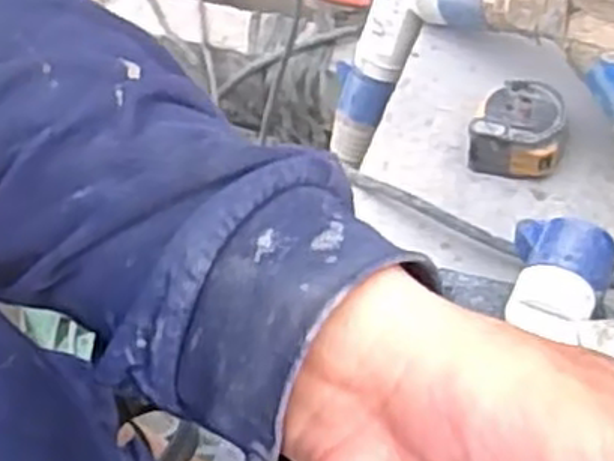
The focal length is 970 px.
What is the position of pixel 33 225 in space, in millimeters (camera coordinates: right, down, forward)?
(-77, -1, 288)

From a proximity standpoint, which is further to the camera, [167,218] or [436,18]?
[436,18]

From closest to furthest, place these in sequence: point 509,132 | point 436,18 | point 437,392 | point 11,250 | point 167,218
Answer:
point 437,392 → point 167,218 → point 11,250 → point 509,132 → point 436,18

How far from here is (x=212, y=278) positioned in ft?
0.826

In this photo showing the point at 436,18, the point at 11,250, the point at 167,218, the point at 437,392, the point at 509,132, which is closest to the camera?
the point at 437,392

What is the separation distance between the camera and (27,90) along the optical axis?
29.7cm

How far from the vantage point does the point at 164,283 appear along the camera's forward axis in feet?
0.845

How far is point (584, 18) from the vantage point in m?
0.679

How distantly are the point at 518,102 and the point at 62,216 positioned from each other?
0.492 m

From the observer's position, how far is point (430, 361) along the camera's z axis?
0.221 meters

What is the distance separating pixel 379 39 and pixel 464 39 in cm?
8.8

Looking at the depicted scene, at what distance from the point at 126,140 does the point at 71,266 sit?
39 millimetres

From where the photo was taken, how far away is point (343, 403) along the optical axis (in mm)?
232

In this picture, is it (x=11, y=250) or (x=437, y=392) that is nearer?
(x=437, y=392)

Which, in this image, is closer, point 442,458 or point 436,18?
point 442,458

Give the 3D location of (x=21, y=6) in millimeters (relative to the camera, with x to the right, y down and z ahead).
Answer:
(-87, -69, 311)

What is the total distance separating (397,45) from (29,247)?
0.600 m

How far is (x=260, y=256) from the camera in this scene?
0.812ft

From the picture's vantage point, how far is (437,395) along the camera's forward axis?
0.216 metres

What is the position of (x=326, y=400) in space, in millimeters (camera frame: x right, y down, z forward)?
(5, 41, 234)

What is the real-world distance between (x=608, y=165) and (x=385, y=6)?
0.836 feet

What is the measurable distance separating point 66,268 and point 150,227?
1.32 inches

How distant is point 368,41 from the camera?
0.860 meters
